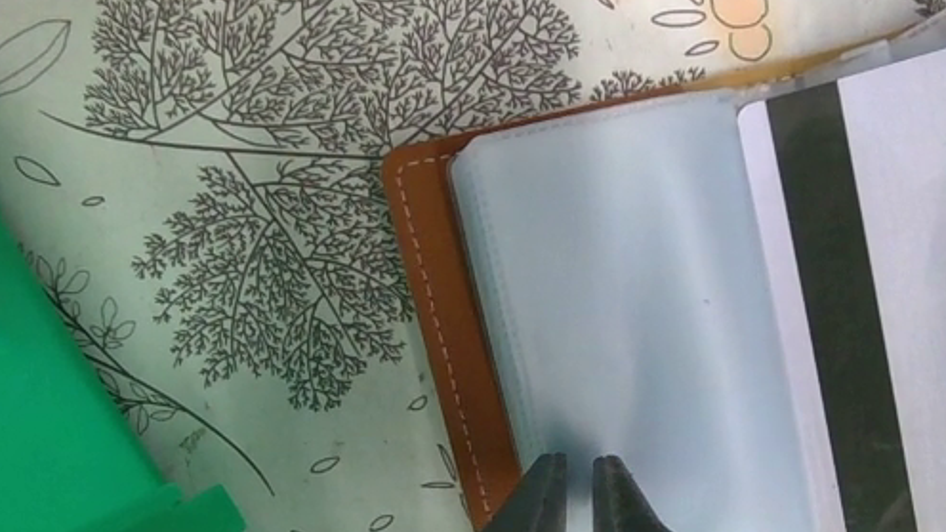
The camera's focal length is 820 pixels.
(1) What's the spacing between the jaw tips and the brown card holder near (418,161)?
[a] 3.7 cm
[b] 6.4 cm
Solution: b
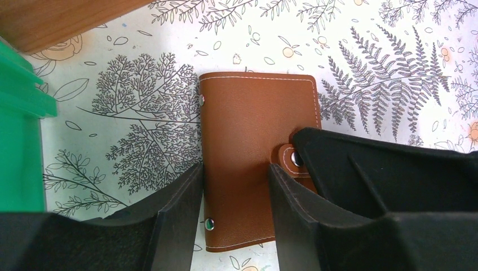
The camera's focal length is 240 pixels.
(2) What's the spacing between the jaw tips and the brown card holder near (259,106)?
[a] 4.1 cm
[b] 2.3 cm
Solution: a
